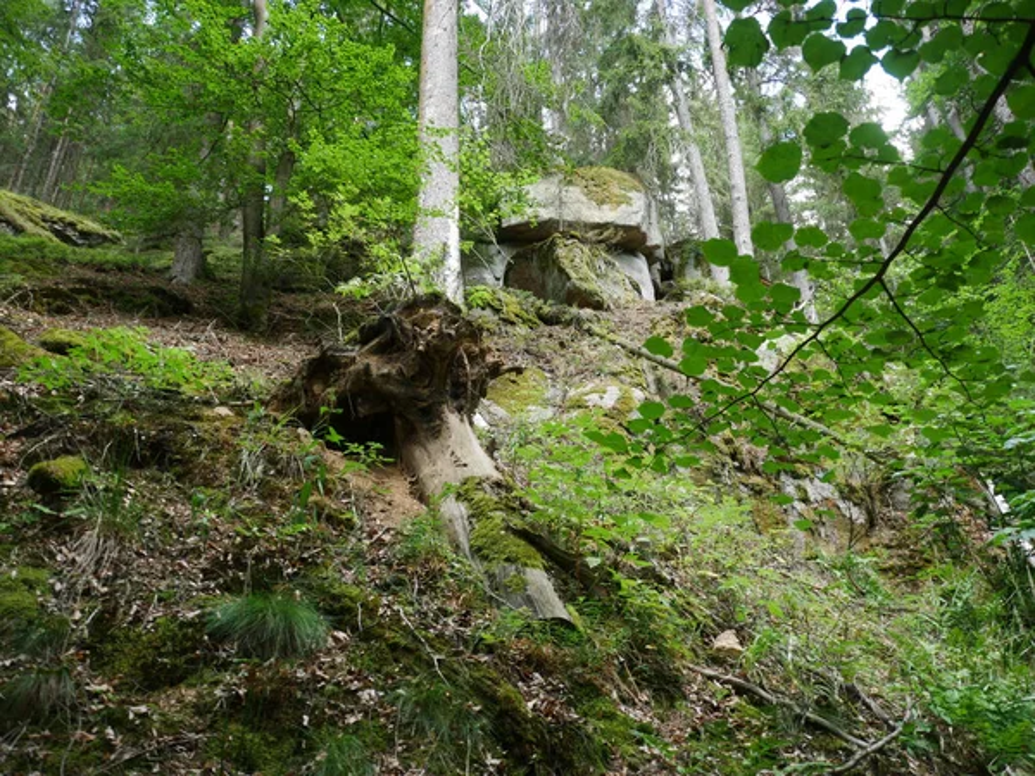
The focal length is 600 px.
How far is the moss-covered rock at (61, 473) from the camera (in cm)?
282.4
